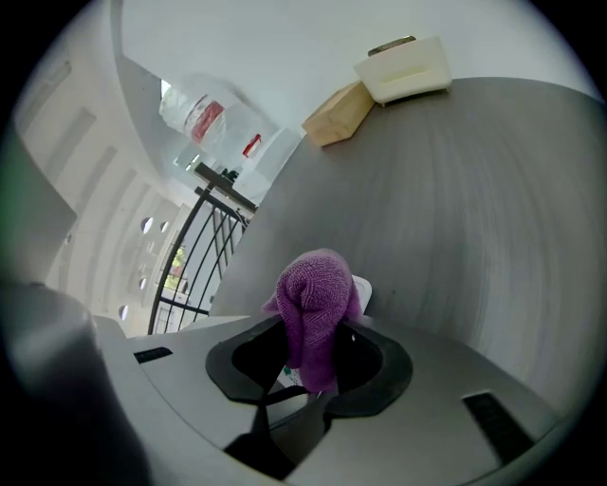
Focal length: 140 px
What distance separates the bunched purple cloth near <318, 294> from the camera? Write numbers in words.
Answer: Eight centimetres.
Give me the range from the camera to pixel <263, 160>. Write numbers in words.
Answer: Forty-eight centimetres.
Answer this for the image: pixel <384, 208> closer to the camera than pixel <380, 115>?
Answer: Yes.
Where along the depth axis is pixel <211, 149>, counting from the camera? Write numbers in words.
Answer: Forty-five centimetres.
Please tell me the depth of pixel <358, 150> as seen from the camera. Write numbers in words.
Answer: Twenty-five centimetres.
